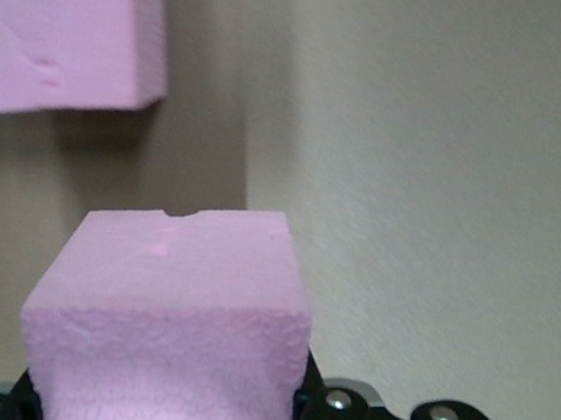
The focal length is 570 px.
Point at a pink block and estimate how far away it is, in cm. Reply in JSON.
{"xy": [165, 325], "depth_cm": 11.2}
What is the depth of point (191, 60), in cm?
21.9
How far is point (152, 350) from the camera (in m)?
0.11
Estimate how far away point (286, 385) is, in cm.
11.6
